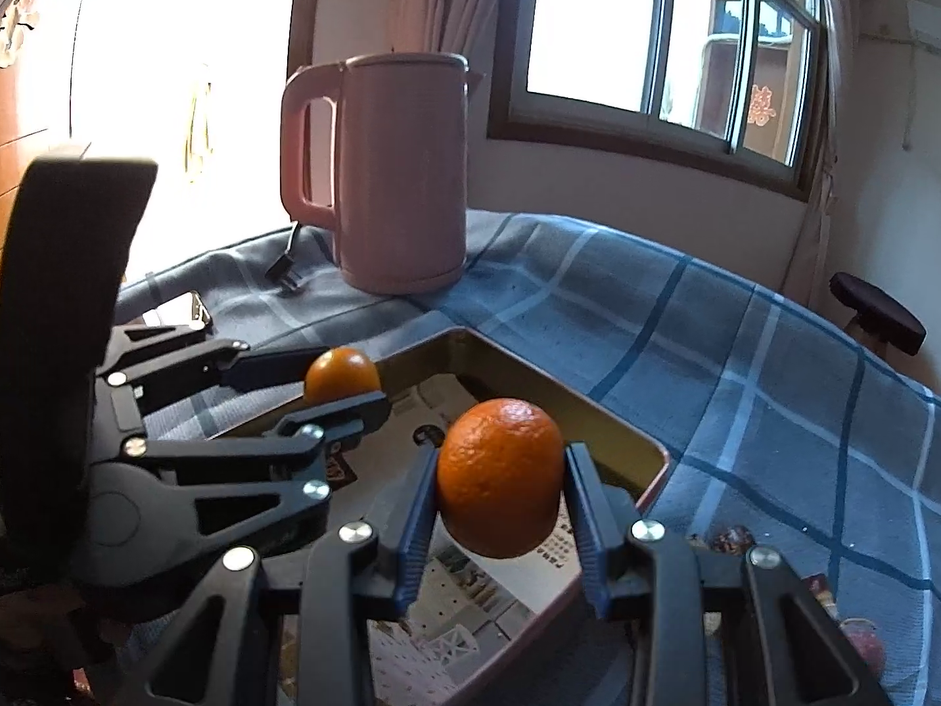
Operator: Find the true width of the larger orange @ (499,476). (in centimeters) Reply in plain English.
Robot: About 3.4 centimeters, judging by the image.
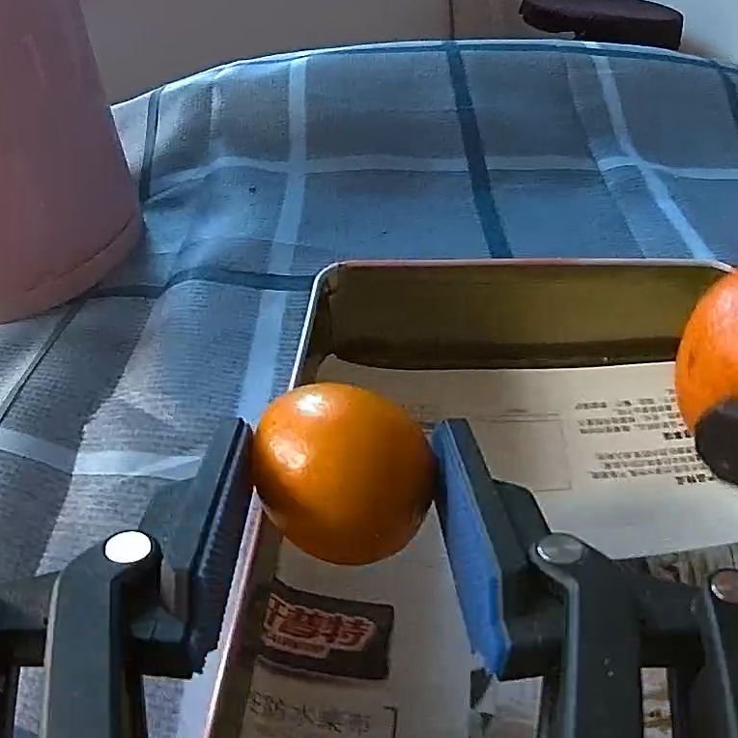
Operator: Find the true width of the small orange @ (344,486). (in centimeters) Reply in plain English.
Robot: About 3.5 centimeters, judging by the image.
